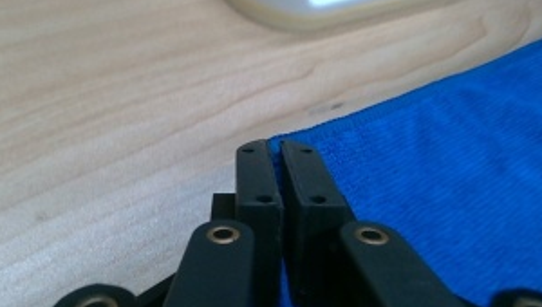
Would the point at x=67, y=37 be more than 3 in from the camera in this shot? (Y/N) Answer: Y
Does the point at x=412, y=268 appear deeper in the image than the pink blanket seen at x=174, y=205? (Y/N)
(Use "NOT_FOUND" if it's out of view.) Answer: NOT_FOUND
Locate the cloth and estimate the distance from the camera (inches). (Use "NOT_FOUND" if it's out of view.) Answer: x=483, y=159, 6.6 in
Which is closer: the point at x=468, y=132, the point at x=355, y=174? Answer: The point at x=355, y=174
